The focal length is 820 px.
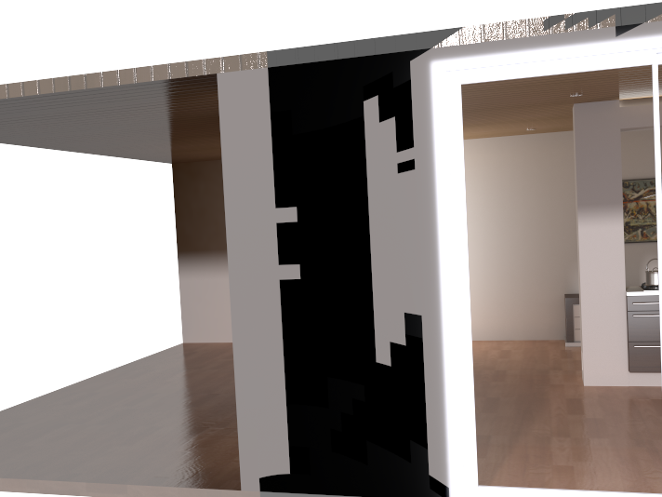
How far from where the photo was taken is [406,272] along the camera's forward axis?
5.00 m

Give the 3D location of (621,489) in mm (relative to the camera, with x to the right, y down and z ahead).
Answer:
(1766, 1466, 5127)

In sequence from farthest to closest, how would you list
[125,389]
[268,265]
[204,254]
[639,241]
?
[204,254] → [639,241] → [125,389] → [268,265]

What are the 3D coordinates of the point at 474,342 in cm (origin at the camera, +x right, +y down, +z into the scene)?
(191, 125, 1115)

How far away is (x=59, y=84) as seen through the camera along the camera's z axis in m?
5.52

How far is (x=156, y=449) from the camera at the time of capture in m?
6.41

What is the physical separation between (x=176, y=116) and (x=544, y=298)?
5.97 metres

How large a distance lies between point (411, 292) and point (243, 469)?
161 cm

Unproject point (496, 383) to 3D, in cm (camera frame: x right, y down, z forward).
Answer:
(165, 136, 838)

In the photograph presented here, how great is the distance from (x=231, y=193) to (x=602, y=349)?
14.7 ft

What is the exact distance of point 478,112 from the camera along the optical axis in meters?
8.20

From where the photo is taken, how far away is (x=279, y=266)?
5.20m

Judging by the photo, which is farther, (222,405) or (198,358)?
(198,358)

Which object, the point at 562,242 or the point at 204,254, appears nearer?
the point at 562,242

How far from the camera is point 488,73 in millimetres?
4862

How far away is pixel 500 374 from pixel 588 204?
6.69 feet

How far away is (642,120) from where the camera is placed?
7.89 m

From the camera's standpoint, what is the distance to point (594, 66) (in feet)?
15.5

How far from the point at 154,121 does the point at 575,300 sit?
5809 millimetres

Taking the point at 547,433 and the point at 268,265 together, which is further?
the point at 547,433

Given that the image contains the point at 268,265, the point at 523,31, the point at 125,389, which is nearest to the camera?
the point at 523,31

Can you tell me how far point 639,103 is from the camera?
792 centimetres

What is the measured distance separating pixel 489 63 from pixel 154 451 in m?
3.80
